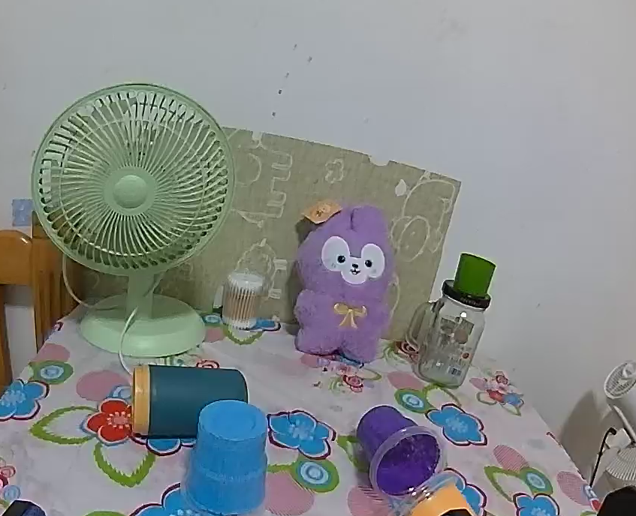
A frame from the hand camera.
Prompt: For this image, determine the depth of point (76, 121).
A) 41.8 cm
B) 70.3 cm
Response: A)

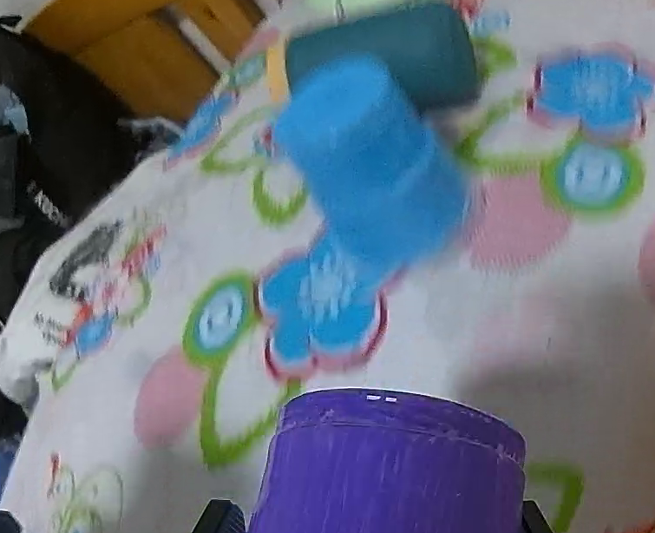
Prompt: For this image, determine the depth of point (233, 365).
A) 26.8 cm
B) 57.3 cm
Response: A)

